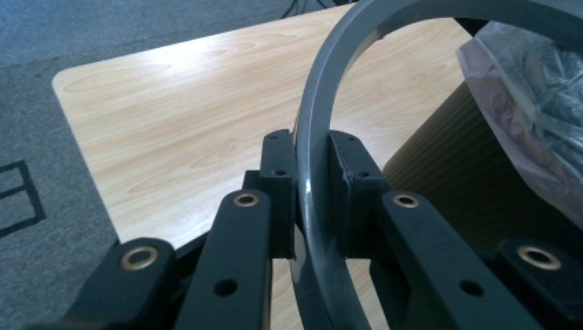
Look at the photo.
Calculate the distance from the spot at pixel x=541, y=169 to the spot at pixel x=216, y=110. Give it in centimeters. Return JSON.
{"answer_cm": 36.5}

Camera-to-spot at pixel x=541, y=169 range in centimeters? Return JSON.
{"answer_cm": 20.1}

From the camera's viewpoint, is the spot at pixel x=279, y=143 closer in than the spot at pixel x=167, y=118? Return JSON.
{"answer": true}

